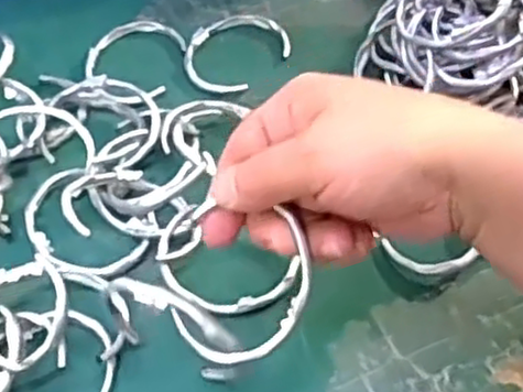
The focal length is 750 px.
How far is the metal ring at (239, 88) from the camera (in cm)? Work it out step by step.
Opposite edges: (183, 53), (291, 53)
Physical span: about 6.6 cm
Span in pixels = 291 - 183 = 108 px
Distance = focal length * physical span / span in pixels = 750 * 6.6 / 108 = 45.8 cm
